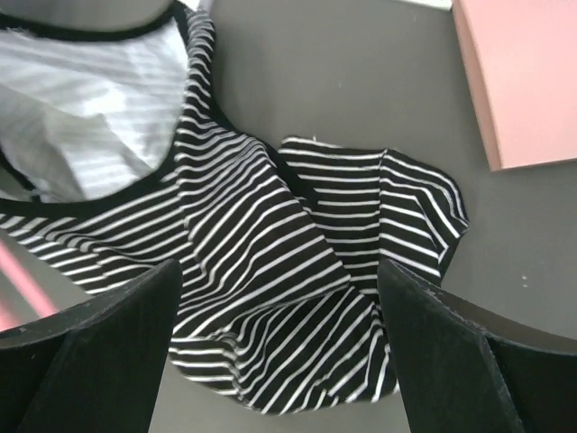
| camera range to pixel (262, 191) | 21.7 cm |
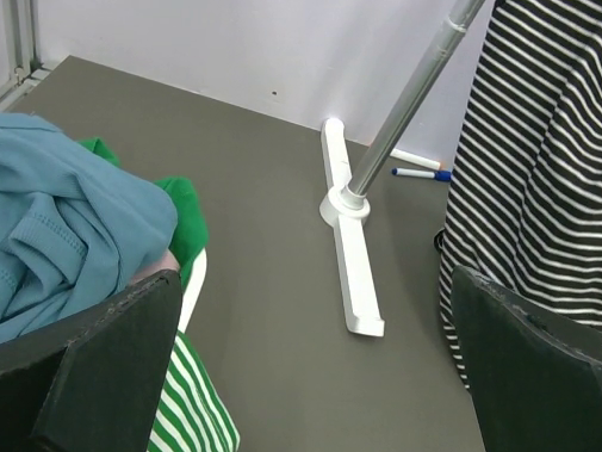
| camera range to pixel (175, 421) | 25.2 cm |
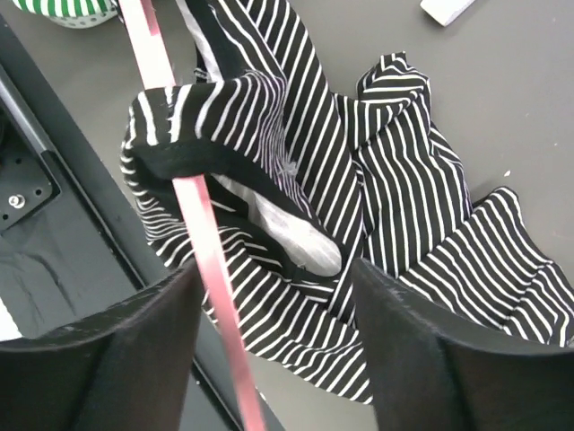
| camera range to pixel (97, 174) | 35.7 cm |
